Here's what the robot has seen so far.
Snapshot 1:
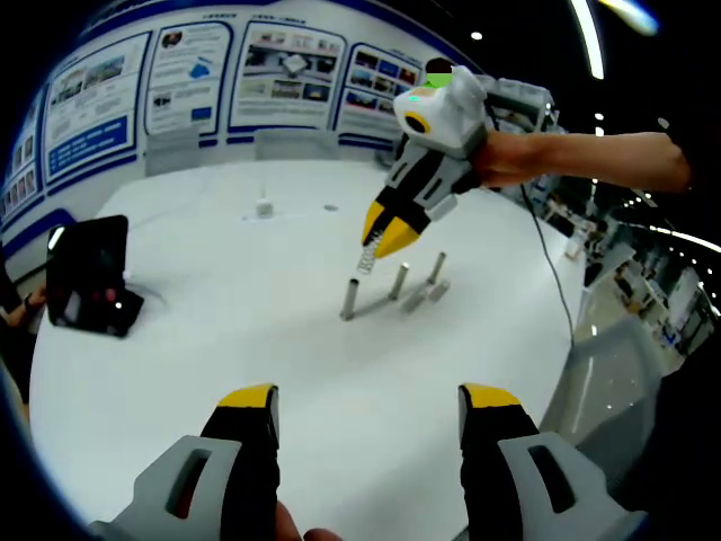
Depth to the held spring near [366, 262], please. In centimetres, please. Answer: about 25.2cm
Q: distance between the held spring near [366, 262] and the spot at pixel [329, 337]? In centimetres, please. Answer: about 9.6cm
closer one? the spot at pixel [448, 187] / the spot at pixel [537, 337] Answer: the spot at pixel [448, 187]
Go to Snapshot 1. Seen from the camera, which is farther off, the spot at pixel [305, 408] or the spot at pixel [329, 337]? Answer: the spot at pixel [329, 337]
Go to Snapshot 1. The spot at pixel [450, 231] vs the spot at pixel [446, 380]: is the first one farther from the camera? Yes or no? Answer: yes
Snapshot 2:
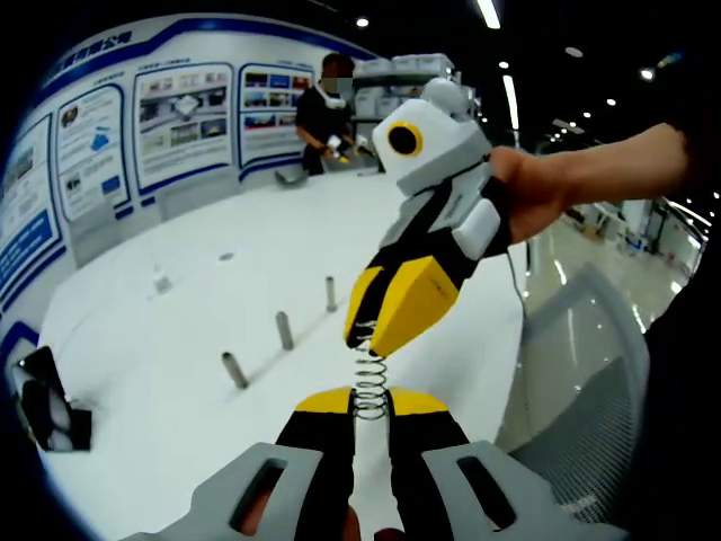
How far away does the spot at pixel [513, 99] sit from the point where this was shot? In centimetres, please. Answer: about 366.1cm
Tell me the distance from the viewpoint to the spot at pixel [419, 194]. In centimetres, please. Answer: about 17.6cm
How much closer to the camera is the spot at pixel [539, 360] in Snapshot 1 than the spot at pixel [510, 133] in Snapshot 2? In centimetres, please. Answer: 399.1cm
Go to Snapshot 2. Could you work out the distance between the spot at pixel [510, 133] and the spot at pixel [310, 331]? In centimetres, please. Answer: about 646.9cm
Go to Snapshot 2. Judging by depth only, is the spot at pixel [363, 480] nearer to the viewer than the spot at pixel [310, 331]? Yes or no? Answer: yes
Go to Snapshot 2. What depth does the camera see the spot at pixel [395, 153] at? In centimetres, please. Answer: about 15.4cm
